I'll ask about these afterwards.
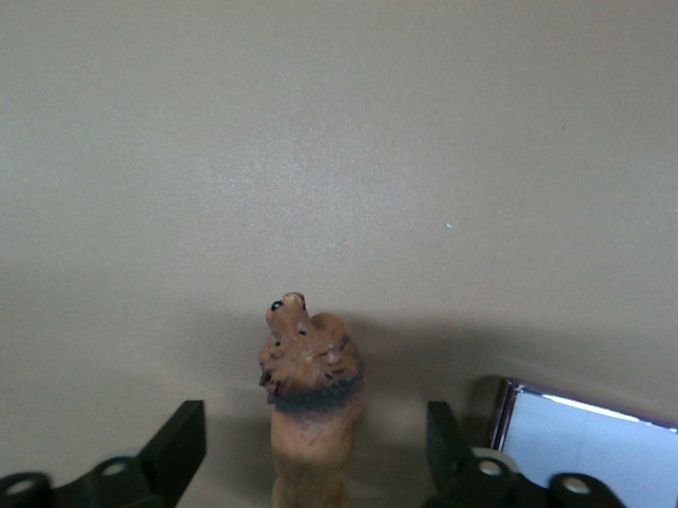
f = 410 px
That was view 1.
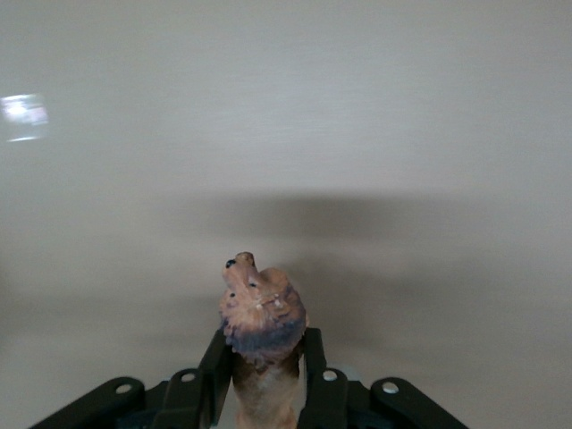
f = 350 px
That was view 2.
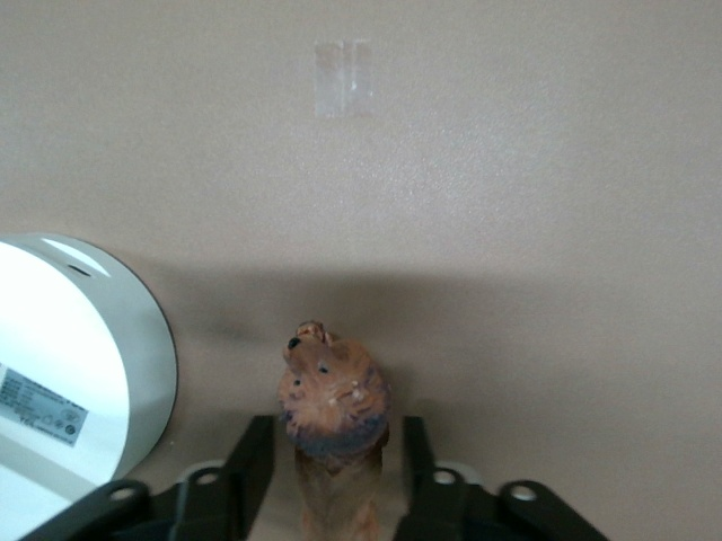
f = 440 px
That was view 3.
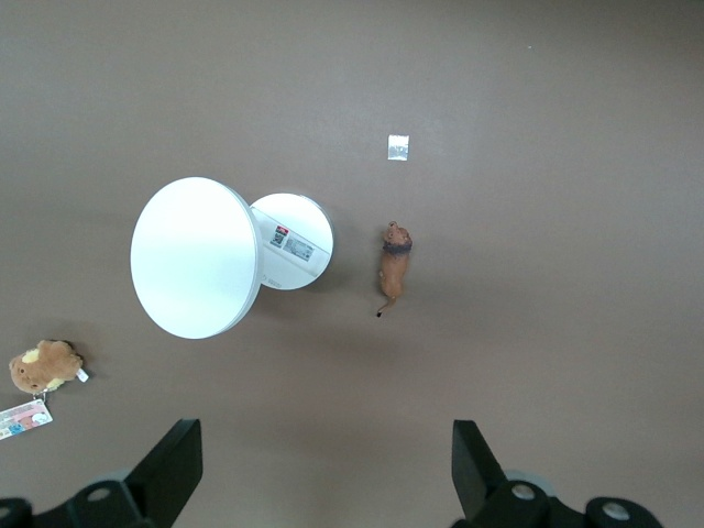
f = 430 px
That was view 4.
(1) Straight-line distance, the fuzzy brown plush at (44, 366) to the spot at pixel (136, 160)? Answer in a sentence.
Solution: The straight-line distance between the fuzzy brown plush at (44, 366) and the spot at pixel (136, 160) is 29.0 cm.
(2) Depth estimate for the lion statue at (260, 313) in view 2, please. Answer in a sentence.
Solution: The lion statue at (260, 313) in view 2 appears at a camera distance of 12.1 cm.
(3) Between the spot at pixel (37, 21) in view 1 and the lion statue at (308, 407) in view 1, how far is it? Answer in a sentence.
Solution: The segment joining the lion statue at (308, 407) in view 1 and the spot at pixel (37, 21) in view 1 has a length of 22.2 cm.
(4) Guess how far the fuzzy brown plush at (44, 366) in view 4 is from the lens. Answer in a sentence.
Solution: The photo places the fuzzy brown plush at (44, 366) in view 4 at a depth of 54.0 cm.
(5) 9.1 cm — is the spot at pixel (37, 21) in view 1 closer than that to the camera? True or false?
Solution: false
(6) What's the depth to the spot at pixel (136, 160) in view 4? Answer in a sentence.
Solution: From the lens, the spot at pixel (136, 160) in view 4 is about 52.8 cm away.
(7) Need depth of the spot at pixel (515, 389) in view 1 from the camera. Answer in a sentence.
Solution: Along the camera's viewing axis, the spot at pixel (515, 389) in view 1 is 16.8 cm out.
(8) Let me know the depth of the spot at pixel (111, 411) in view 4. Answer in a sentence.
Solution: In camera coordinates, the spot at pixel (111, 411) in view 4 has a depth of 59.0 cm.
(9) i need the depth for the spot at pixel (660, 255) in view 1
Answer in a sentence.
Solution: From where the picture was taken, the spot at pixel (660, 255) in view 1 is about 17.3 cm away.
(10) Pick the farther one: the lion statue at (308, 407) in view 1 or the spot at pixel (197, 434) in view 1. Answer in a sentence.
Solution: Between the lion statue at (308, 407) in view 1 and the spot at pixel (197, 434) in view 1, the one lying at greater depth is the spot at pixel (197, 434) in view 1.
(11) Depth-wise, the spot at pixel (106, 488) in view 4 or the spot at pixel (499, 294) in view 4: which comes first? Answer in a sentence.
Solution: Checking the spot at pixel (106, 488) in view 4 against the spot at pixel (499, 294) in view 4, the one with less depth is the spot at pixel (106, 488) in view 4.
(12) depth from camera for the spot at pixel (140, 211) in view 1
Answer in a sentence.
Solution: The z-distance from the camera to the spot at pixel (140, 211) in view 1 is 19.2 cm.
